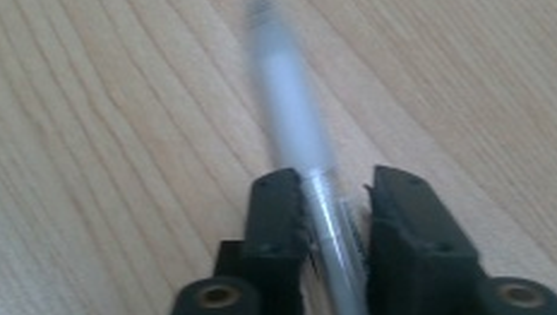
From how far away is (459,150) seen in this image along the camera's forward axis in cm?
11.9

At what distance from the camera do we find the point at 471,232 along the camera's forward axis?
112 mm

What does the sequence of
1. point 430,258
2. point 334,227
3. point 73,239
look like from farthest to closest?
point 73,239
point 334,227
point 430,258

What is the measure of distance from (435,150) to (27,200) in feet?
0.311

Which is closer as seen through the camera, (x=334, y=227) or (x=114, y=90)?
(x=334, y=227)

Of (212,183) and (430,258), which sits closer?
(430,258)

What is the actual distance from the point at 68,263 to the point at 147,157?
0.096 feet

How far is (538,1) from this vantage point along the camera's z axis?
13.4cm

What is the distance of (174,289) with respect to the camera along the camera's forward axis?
111 millimetres

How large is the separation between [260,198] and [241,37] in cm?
6.2

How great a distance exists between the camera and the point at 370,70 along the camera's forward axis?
0.423ft

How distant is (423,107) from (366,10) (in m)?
0.031

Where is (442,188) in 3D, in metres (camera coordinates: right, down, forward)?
(0.037, 0.007, 0.116)

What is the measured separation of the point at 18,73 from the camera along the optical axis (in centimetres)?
13.5

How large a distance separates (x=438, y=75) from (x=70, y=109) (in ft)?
0.296

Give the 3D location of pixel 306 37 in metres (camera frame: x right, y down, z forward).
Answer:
(0.007, -0.030, 0.134)

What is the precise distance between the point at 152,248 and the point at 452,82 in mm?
80

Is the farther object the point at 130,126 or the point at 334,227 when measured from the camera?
the point at 130,126

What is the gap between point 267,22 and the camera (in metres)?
0.137

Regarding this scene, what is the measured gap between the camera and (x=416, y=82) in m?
0.127

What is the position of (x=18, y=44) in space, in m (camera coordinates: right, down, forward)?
(-0.068, -0.029, 0.138)

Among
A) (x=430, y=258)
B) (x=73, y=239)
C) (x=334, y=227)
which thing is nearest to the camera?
(x=430, y=258)

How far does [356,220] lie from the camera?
0.100 meters
